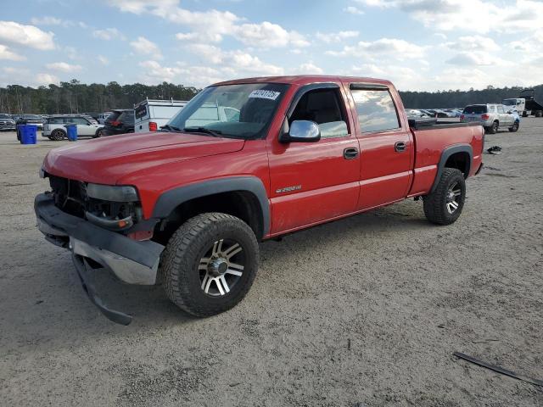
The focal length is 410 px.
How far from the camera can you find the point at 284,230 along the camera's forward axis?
3.69m

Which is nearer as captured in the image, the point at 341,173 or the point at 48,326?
the point at 48,326

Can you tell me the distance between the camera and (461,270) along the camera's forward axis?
4020 millimetres

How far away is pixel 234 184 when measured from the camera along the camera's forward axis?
3.13 m

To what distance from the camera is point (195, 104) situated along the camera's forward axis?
429 cm

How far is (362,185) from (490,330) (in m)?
1.79

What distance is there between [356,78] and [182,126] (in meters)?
1.93

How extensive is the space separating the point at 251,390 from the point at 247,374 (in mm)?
149

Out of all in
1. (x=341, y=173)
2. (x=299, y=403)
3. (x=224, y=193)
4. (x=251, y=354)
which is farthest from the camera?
(x=341, y=173)

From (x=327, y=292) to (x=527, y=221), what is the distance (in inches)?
147

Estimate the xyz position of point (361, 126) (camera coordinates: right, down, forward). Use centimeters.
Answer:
(93, -79, 420)

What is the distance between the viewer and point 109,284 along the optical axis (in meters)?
3.77

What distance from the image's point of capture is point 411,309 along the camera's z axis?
129 inches

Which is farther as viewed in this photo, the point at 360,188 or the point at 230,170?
the point at 360,188

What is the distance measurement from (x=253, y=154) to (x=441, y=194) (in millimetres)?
3074

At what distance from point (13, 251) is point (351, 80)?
418 centimetres

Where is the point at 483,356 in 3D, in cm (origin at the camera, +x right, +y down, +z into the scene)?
(139, 100, 266)

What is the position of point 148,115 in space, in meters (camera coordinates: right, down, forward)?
(-4.17, -2.97, 13.73)

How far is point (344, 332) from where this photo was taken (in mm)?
2955

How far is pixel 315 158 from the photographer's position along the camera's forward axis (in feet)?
12.1

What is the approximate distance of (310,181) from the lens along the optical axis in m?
3.70

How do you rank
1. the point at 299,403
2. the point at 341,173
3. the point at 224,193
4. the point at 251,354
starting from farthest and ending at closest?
the point at 341,173 → the point at 224,193 → the point at 251,354 → the point at 299,403

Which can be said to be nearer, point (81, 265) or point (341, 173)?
point (81, 265)
